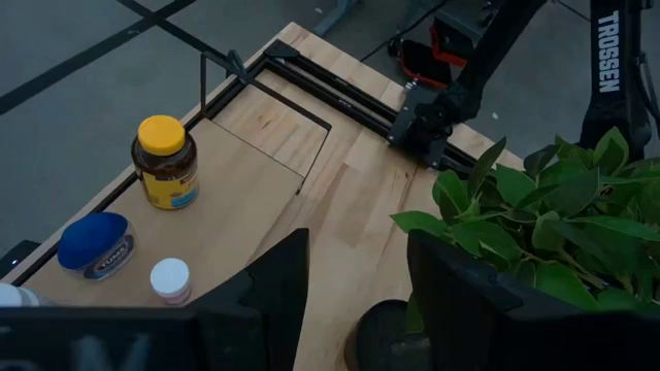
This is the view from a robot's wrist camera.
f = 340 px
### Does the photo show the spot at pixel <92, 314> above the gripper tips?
no

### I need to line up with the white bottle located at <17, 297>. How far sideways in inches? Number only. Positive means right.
-11.4

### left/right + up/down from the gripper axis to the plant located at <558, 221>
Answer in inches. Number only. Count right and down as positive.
+4.5, +0.9

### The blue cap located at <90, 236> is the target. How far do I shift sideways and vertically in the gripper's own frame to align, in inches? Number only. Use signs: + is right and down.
-10.1, +4.1

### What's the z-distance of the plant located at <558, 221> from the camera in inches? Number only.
7.2

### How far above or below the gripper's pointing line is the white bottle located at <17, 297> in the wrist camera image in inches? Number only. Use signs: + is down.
+5.3

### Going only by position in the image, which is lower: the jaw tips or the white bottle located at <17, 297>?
the white bottle located at <17, 297>

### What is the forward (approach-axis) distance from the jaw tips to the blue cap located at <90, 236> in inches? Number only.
8.0

